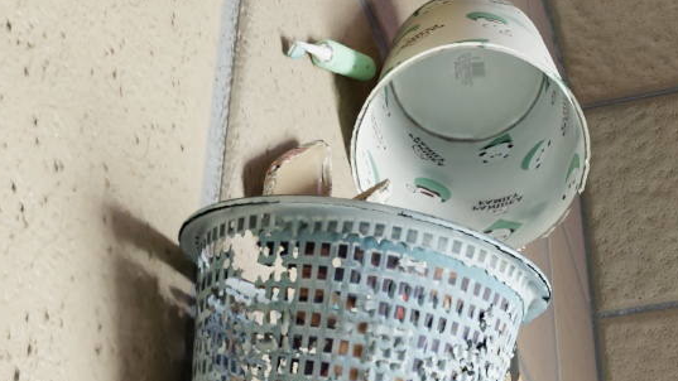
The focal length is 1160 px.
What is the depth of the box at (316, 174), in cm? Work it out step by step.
Edges: (264, 176), (387, 184)
True size parallel to the image plane ≈ 9.7 cm
Size in pixels = sqrt((387 - 264)^2 + (184 - 176)^2) = 123 px
Distance = focal length * true size / size in pixels = 1160 * 9.7 / 123 = 91.5 cm
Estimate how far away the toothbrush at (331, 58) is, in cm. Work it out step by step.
Edges: (289, 42), (376, 74)
True size parallel to the image plane ≈ 8.6 cm
Size in pixels = sqrt((376 - 289)^2 + (74 - 42)^2) = 93 px
Distance = focal length * true size / size in pixels = 1160 * 8.6 / 93 = 107.3 cm
